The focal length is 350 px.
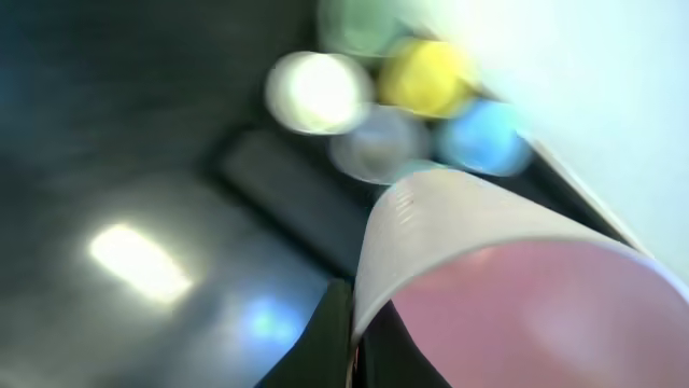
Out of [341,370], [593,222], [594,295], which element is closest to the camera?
[341,370]

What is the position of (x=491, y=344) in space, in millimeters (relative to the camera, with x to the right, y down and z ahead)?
(59, 57, 132)

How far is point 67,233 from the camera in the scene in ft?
1.169

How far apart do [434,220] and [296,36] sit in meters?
0.359

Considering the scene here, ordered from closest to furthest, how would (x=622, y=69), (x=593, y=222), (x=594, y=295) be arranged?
(x=594, y=295), (x=622, y=69), (x=593, y=222)

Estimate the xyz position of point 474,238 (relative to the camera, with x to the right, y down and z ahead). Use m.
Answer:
(0.030, 0.010, 0.076)

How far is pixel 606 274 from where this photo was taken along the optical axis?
0.108 metres

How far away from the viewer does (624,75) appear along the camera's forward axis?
1.052 feet

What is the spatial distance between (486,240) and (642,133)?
0.366 meters

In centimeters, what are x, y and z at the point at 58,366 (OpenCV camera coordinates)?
(-28.6, 17.7, 35.6)

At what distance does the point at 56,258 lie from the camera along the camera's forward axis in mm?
355

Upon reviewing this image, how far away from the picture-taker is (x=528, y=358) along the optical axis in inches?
4.90

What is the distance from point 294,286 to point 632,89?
1.282 ft

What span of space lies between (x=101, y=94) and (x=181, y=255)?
0.188 m

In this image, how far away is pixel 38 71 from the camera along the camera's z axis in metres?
0.349

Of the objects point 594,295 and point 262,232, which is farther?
point 262,232

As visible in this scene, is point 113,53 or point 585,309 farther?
point 113,53

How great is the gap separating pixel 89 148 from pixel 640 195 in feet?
1.880

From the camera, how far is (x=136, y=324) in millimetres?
370

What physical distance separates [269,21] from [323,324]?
0.389 metres

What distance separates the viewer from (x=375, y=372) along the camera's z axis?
6.0 centimetres

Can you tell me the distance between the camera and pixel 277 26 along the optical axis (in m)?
0.389

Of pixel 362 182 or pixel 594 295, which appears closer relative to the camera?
pixel 594 295
